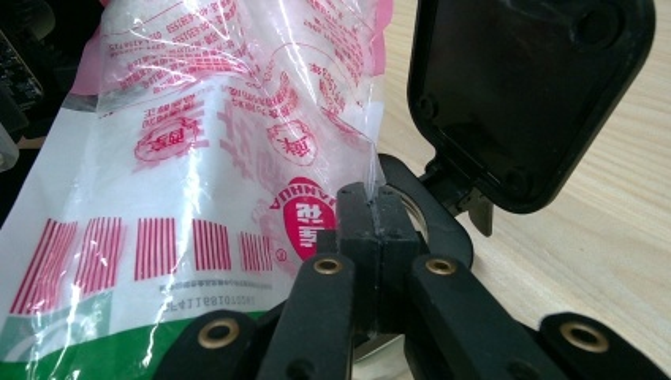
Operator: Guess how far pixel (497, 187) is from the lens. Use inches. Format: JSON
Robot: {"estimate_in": 4.8}
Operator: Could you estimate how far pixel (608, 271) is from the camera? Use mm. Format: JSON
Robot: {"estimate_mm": 181}
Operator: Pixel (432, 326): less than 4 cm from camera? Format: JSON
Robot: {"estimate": false}
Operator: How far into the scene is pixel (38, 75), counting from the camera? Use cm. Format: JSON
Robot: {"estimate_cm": 13.6}
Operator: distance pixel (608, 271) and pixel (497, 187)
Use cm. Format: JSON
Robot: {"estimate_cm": 11.5}
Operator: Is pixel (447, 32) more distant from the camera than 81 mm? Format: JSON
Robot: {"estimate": true}
